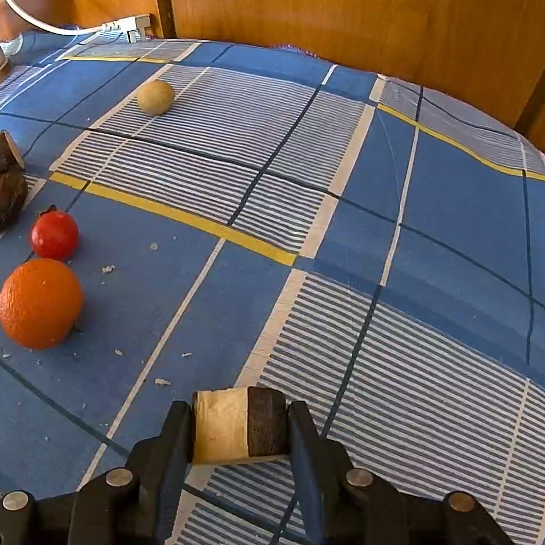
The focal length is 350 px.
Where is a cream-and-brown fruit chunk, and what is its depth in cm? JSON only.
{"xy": [228, 426], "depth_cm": 10.8}
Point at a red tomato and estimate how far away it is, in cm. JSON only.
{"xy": [54, 234], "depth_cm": 15.0}
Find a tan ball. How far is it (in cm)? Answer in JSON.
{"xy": [155, 97], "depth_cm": 19.9}
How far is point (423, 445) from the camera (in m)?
0.12
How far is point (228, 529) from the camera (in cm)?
11.4
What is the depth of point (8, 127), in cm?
21.7
